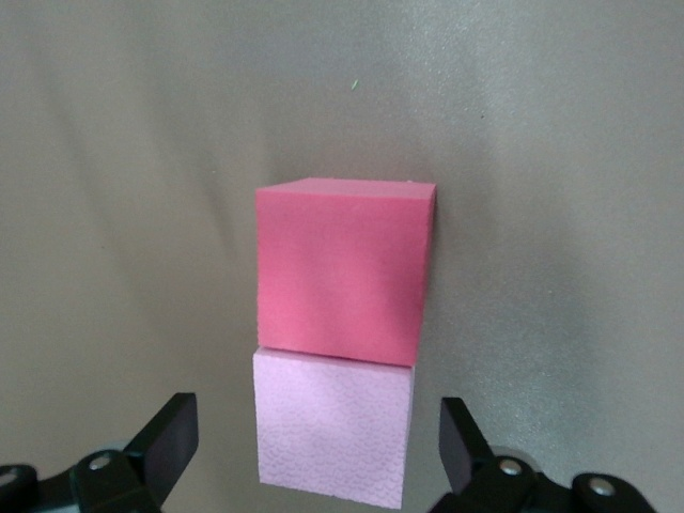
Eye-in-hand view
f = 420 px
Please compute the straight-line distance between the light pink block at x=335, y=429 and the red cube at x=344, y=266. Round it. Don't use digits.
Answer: six centimetres
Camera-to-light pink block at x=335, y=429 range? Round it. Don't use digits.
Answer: sixteen centimetres
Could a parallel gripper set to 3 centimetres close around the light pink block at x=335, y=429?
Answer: no
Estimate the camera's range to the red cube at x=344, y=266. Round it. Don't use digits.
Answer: fourteen centimetres
